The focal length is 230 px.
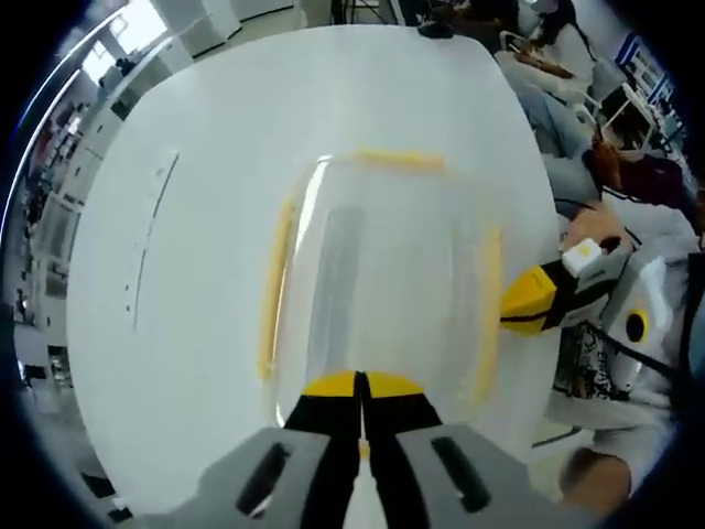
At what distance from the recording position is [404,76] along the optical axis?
27.1 cm

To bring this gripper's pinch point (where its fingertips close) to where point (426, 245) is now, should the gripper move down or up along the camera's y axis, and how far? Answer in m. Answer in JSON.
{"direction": "up", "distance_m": 0.068}

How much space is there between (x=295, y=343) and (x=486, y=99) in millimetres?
422

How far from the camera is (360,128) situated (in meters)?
0.25

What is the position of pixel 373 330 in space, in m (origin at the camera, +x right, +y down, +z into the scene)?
(0.014, 0.059, 0.202)

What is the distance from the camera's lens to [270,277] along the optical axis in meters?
0.22

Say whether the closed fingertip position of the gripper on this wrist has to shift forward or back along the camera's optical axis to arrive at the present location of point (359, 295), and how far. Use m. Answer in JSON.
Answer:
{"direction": "forward", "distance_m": 0.085}

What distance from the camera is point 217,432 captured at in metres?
0.19

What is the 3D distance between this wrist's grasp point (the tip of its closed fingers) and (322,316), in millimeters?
89

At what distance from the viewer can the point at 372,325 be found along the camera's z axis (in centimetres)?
20.3

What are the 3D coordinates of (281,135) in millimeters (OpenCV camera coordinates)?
(-100, -167, 258)

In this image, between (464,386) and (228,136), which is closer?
(464,386)

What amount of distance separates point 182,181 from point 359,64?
0.34m

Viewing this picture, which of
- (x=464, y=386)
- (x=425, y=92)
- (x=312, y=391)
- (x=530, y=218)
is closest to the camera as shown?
(x=312, y=391)

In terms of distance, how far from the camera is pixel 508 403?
17.2 cm

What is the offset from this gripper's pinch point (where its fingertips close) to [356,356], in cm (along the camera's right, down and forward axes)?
(0.1, 3.3, 7.4)

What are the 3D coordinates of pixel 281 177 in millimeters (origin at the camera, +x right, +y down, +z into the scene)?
(-87, -97, 242)

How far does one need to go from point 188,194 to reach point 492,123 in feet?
1.44

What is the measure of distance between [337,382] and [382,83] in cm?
36.9

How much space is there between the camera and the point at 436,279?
0.677ft

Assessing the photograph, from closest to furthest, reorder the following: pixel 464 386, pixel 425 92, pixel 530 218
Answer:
pixel 464 386
pixel 530 218
pixel 425 92

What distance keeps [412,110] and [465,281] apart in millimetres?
224

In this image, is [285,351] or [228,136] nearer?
[285,351]

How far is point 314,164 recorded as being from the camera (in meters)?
0.24

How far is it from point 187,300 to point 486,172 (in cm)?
38.3

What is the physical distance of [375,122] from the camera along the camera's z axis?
25.0 cm

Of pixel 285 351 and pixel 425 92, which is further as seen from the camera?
pixel 425 92
